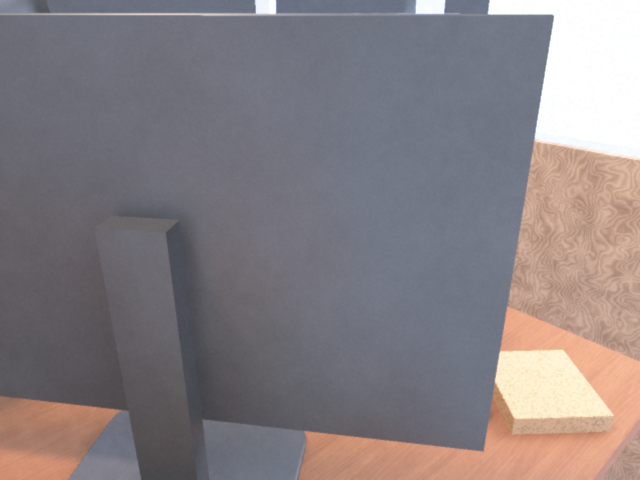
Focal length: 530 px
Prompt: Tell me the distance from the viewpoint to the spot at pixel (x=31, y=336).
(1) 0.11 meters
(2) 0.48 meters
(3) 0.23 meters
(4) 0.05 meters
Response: 2

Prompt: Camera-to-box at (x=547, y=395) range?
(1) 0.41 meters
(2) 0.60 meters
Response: 2

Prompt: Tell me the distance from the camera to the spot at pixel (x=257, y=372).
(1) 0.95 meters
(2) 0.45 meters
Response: 2

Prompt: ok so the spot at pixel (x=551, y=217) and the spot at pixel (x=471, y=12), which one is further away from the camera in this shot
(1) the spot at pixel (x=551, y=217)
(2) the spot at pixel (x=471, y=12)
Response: 2

